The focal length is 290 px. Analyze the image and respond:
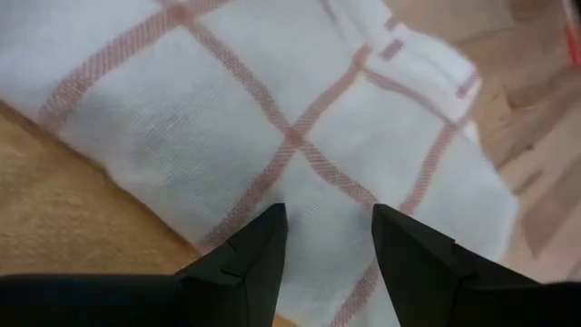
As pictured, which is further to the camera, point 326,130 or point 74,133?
point 326,130

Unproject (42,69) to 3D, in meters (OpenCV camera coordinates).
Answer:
(-0.077, -0.030, 0.089)

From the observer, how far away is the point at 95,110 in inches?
3.73

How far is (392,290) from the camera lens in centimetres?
8.5

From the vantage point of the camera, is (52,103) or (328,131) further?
(328,131)

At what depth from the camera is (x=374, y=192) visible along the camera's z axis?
0.14m

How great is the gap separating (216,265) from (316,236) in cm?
6.4

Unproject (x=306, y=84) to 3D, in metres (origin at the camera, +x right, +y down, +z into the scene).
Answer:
(0.006, -0.037, 0.131)

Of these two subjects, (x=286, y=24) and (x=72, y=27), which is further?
(x=286, y=24)

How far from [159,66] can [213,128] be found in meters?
0.03

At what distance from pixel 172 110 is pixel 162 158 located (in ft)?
0.06

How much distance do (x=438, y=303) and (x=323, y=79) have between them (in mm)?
103

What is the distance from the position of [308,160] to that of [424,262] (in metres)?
0.07

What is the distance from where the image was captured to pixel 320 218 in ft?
0.40

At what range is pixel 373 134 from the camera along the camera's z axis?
0.474 feet

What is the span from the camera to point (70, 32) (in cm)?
9.2

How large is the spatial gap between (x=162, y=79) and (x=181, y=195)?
42mm

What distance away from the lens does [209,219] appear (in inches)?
4.34

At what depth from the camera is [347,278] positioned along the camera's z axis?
11.9 centimetres

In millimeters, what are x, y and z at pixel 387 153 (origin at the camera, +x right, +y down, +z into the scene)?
(47, -6, 147)

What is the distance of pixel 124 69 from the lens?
0.10 m
